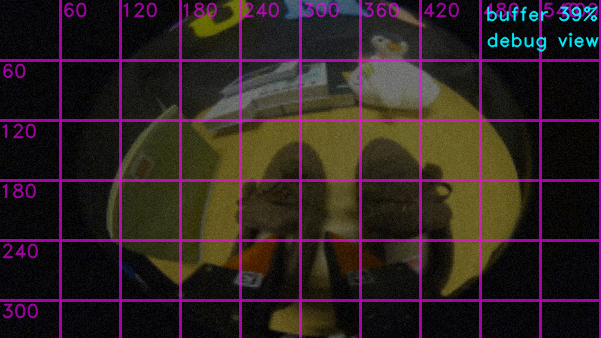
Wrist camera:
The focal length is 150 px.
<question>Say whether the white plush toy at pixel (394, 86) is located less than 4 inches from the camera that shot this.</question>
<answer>no</answer>
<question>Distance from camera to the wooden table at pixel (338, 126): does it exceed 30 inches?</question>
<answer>no</answer>
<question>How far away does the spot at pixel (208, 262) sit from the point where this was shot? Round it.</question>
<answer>approx. 7 inches</answer>
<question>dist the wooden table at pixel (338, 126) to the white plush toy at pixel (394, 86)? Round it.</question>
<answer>approx. 6 inches</answer>
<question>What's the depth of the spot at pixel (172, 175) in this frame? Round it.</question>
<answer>approx. 7 inches</answer>
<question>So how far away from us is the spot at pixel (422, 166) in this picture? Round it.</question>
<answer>approx. 7 inches</answer>
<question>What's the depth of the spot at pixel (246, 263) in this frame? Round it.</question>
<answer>approx. 3 inches</answer>
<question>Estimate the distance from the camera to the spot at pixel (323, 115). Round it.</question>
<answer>approx. 12 inches</answer>
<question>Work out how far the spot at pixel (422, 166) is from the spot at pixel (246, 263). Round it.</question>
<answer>approx. 10 inches</answer>
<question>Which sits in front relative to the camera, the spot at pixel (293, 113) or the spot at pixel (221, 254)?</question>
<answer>the spot at pixel (221, 254)</answer>
